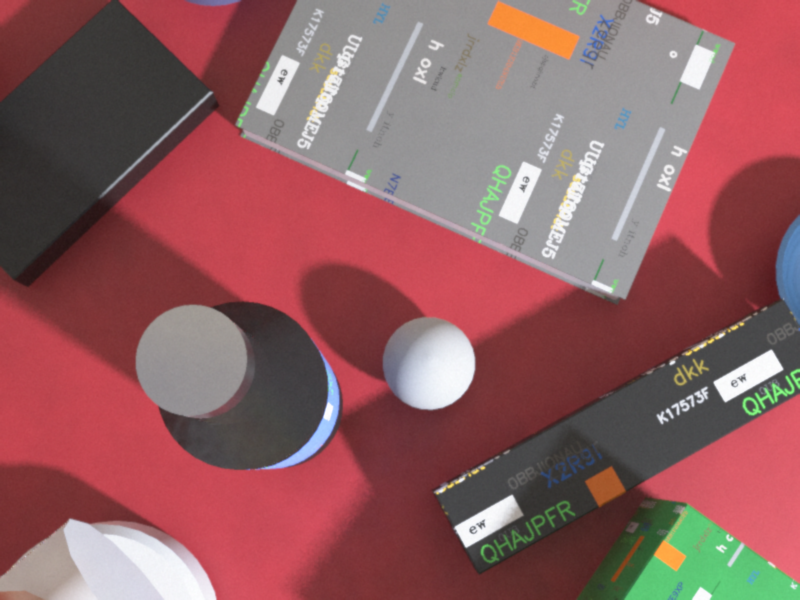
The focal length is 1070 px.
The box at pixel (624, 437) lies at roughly 47.9 cm from the camera.
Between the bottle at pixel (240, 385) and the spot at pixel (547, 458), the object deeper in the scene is the spot at pixel (547, 458).
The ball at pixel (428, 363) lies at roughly 47.9 cm from the camera.
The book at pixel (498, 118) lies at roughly 52.1 cm from the camera.
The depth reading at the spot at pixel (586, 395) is 52.0 cm.
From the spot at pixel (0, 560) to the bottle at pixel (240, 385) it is 28.0 cm.
